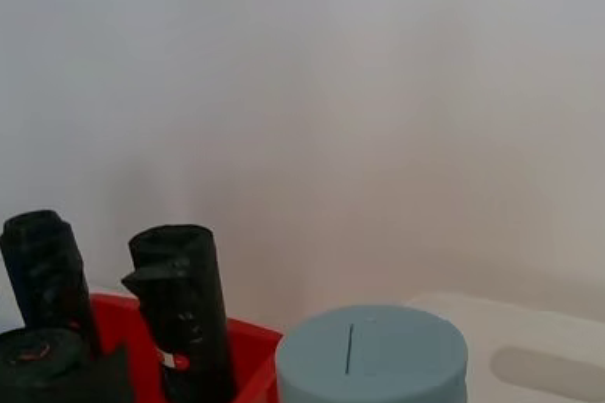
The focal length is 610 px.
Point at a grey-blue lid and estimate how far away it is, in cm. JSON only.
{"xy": [372, 388], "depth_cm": 12.9}
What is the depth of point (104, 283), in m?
0.610
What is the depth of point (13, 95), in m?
0.529
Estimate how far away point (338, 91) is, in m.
0.426
